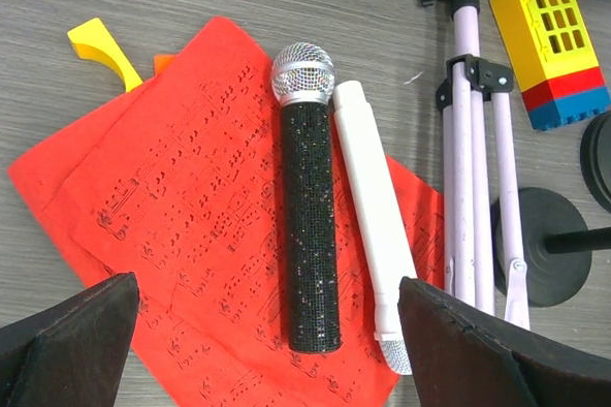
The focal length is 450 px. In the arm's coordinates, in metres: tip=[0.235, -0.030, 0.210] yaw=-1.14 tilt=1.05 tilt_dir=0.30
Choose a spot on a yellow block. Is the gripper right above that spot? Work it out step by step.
Yellow block: at (543, 31)
Going straight down, the gripper lands at: (210, 293)
Gap right in the picture ≈ 0.290 m
Gap up in the picture ≈ 0.235 m
Picture right, in the arm's axes = (cos(yaw), sin(yaw)) = (cos(-1.14), sin(-1.14)) = (0.418, -0.909)
Picture up, in the arm's axes = (-sin(yaw), cos(yaw)) = (0.909, 0.418)
Move = gap right · picture right + gap up · picture up = 0.290 · (0.418, -0.909) + 0.235 · (0.909, 0.418) = (0.335, -0.165) m
Goal = tip + move = (0.235, -0.030) + (0.335, -0.165) = (0.570, -0.195) m
Distance to move = √(0.335² + (-0.165)²) = 0.373 m
Lined up (within 0.02 m)? 0.373 ≥ 0.02, so no
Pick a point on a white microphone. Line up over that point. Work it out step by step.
White microphone: at (382, 229)
Going straight down, the gripper lands at: (210, 293)
Gap right in the picture ≈ 0.128 m
Gap up in the picture ≈ 0.048 m
Picture right, in the arm's axes = (cos(yaw), sin(yaw)) = (cos(-1.14), sin(-1.14)) = (0.418, -0.909)
Picture up, in the arm's axes = (-sin(yaw), cos(yaw)) = (0.909, 0.418)
Move = gap right · picture right + gap up · picture up = 0.128 · (0.418, -0.909) + 0.048 · (0.909, 0.418) = (0.097, -0.096) m
Goal = tip + move = (0.235, -0.030) + (0.097, -0.096) = (0.332, -0.126) m
Distance to move = √(0.097² + (-0.096)²) = 0.136 m
Lined up already (within 0.02 m)? 0.136 ≥ 0.02, so no
